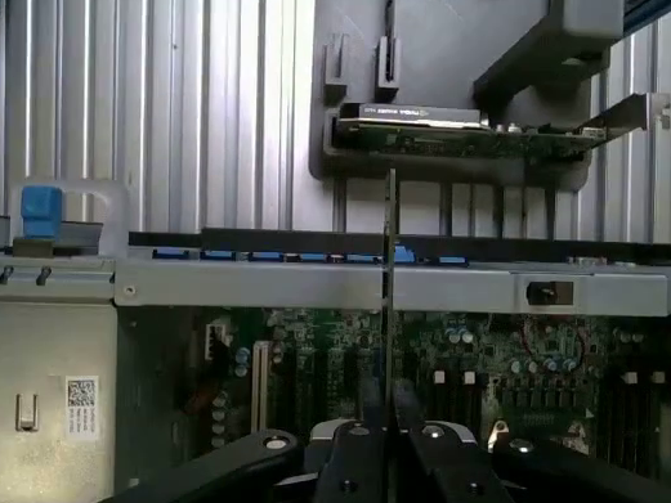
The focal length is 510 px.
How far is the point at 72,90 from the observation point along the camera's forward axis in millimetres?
356

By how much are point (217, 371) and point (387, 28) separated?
0.260 meters

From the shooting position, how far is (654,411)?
36.4 cm

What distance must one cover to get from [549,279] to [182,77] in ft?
0.934

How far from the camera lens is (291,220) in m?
0.368

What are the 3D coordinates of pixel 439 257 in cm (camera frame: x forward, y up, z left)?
(35.4, -0.5, -7.3)

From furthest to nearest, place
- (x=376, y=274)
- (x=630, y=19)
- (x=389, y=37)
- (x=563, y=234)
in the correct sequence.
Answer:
(x=563, y=234)
(x=389, y=37)
(x=630, y=19)
(x=376, y=274)

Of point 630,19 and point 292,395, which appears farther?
point 292,395

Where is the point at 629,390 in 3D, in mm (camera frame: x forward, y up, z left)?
(362, -101, -213)

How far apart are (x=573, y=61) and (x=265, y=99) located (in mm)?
212

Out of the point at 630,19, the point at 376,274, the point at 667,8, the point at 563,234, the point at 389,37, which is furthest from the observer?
the point at 563,234

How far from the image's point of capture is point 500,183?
0.377 meters

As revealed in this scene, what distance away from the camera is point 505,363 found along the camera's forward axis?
1.185ft

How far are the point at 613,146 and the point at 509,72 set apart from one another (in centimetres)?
13.3

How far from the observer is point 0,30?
0.354m

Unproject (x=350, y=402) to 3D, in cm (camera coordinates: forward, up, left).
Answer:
(35.7, -10.6, -1.1)

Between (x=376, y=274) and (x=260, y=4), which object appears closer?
(x=376, y=274)

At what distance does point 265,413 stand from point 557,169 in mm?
271

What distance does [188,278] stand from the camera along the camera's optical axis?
198 mm

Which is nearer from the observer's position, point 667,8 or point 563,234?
point 667,8

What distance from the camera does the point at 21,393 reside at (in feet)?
0.655

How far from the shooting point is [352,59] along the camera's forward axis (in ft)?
1.180

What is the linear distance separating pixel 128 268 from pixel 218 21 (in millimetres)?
239
